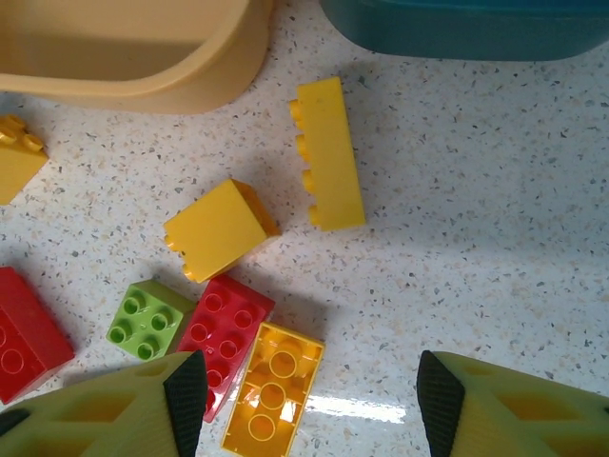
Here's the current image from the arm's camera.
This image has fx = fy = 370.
Suppose the red brick near (221,333) and the long yellow brick near (327,152) swapped spots. In the image, which side of the red brick near (221,333) would the long yellow brick near (327,152) then be on: right or left? Left.
Rotate the picture so its left edge becomes the top. Is the long yellow brick near (327,152) now below or above the red brick near (221,333)? Below.
